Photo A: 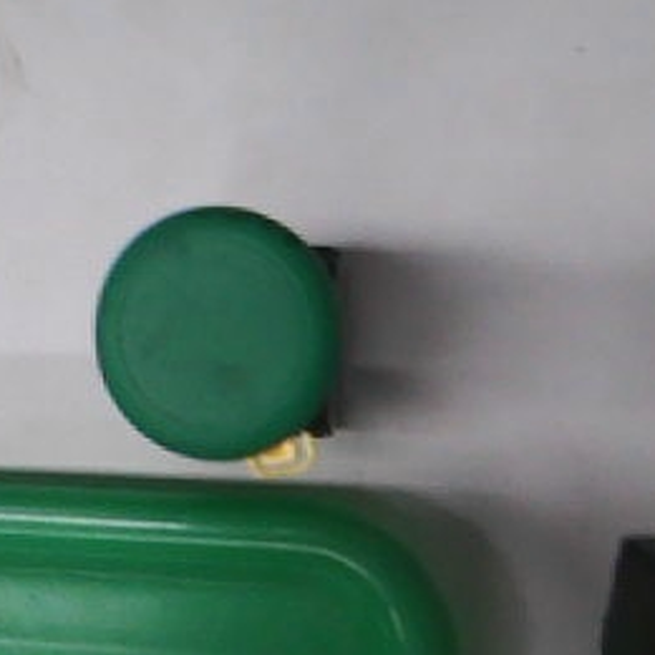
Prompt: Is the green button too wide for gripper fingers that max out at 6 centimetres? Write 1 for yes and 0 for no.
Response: 0

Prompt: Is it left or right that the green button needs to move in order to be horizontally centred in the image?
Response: right

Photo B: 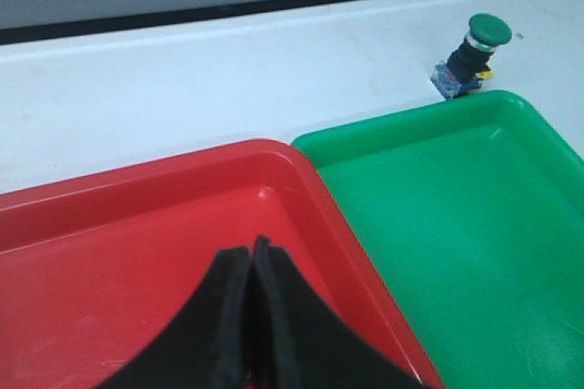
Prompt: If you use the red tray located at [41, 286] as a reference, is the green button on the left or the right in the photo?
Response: right

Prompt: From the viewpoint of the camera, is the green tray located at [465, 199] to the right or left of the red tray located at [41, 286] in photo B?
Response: right

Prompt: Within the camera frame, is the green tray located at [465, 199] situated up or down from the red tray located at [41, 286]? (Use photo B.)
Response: up

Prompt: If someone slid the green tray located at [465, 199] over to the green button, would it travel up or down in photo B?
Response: up

